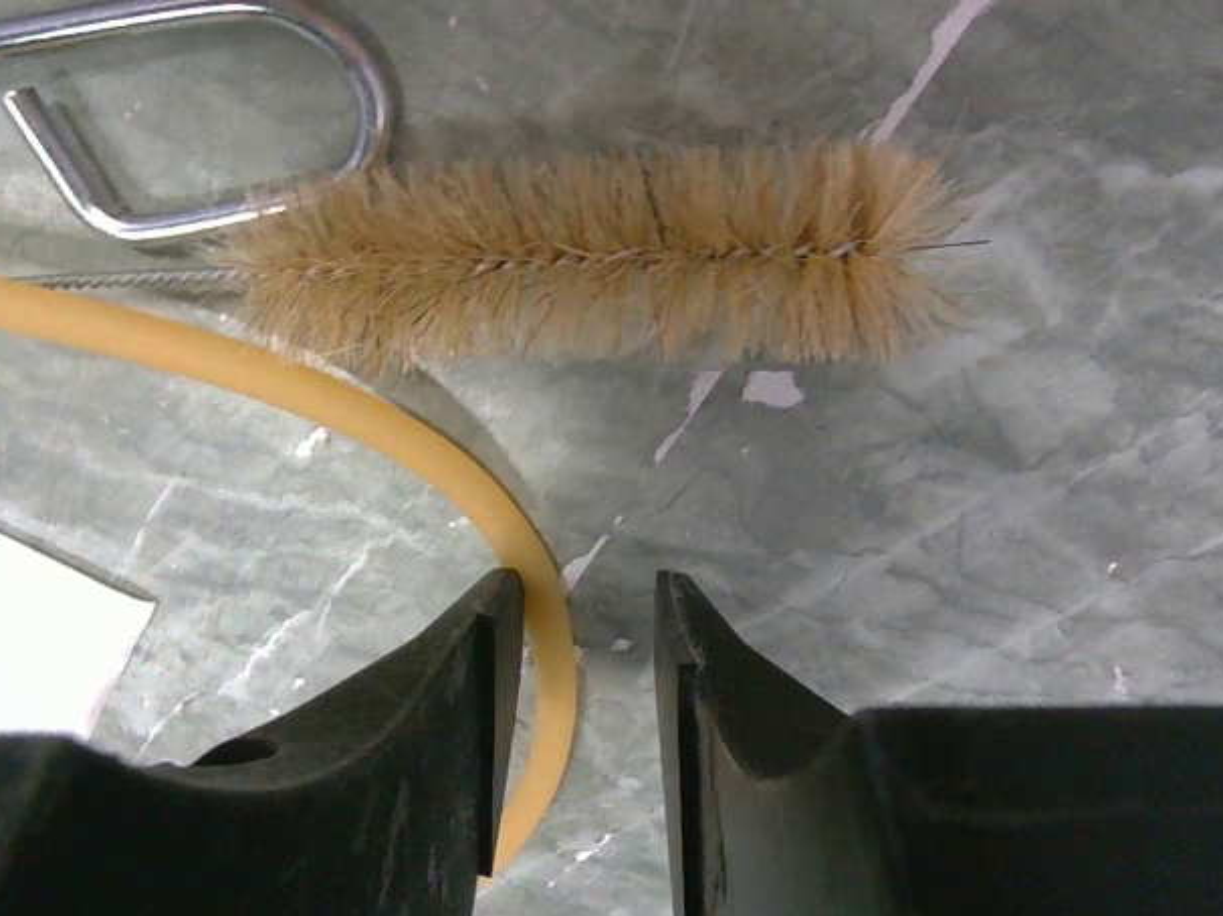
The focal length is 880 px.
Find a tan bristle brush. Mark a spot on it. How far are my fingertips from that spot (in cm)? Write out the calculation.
Where the fingertips would meet: pixel (587, 590), depth: about 14.9 cm
Tan bristle brush: pixel (598, 253), depth: about 12.6 cm
Ahead = object depth - fingertip depth = 12.6 - 14.9 = -2.3 cm
Right of the fingertips: about 0.2 cm
Down from the fingertips: about -5.1 cm
Distance = sqrt(ahead^2 + right^2 + down^2) = sqrt((-2.3)^2 + 0.2^2 + (-5.1)^2) = 5.6 cm
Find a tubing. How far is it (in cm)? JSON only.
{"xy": [545, 626], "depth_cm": 15.4}
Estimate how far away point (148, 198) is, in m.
0.13
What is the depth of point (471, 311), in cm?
13.0
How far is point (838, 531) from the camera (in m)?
0.15
